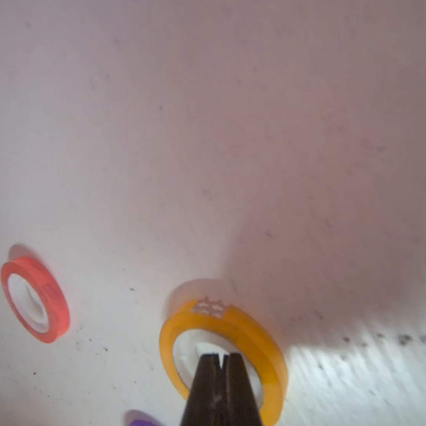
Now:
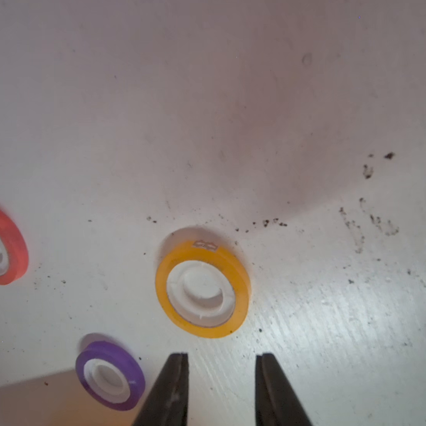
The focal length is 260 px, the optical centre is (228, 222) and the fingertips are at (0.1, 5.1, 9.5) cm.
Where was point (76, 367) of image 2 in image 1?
out of view
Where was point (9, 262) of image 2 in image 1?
[48, 321]
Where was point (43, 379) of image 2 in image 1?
out of view
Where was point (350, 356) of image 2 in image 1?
out of view
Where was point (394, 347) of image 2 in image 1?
out of view
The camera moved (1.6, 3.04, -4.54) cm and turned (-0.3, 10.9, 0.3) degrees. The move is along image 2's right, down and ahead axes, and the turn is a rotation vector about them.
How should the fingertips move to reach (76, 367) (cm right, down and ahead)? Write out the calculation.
In image 1: out of view, so can't triangulate
Estimated depth ≈ 19.7 cm
Right of the camera ≈ -11.6 cm
Down from the camera ≈ 10.3 cm
Offset = (right, down, depth) − fingertips = (-11.6, 10.3, 19.7) − (0.1, 5.1, 9.5) = (-11.7, 5.2, 10.2) cm
Between the fingers? no
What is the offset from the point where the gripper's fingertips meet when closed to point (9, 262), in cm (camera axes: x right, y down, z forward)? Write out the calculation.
In image 1: (48, 321)
Lens distortion: small
Without the rotation = (48, 321) rotated by (0.3, -10.9, -0.3) degrees = (-36, 338)
Disparity in y = 338 − 262 = 76 px
Pixels from centre = 338 − 222 = 116 px
Depth = (focal length × move down − pixels from centre × move ahead) ÷ disparity = (260 × 3.04 − 116 × (-4.54)) ÷ 76 = (790.4 − (-526.64)) ÷ 76 = 1317.04 ÷ 76 = 17.3 cm
Right of the camera ≈ -14.7 cm
Down from the camera ≈ 2.5 cm
Offset = (right, down, depth) − fingertips = (-14.7, 2.5, 17.3) − (0.1, 5.1, 9.5) = (-14.8, -2.6, 7.8) cm
Between the fingers? no
